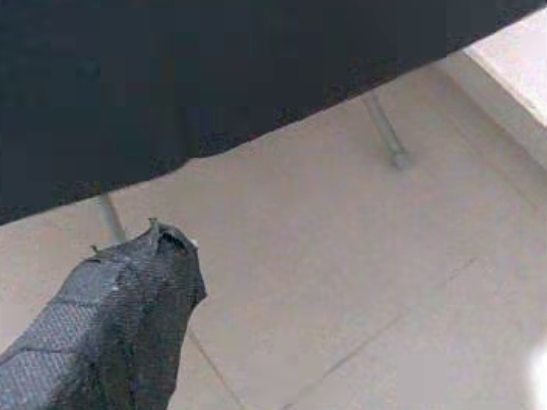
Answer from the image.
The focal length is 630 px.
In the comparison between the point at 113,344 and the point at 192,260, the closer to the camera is the point at 113,344.
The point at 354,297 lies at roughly 86 centimeters from the camera.
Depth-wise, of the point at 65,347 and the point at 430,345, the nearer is the point at 65,347.
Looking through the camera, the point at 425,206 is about 94 centimeters away.
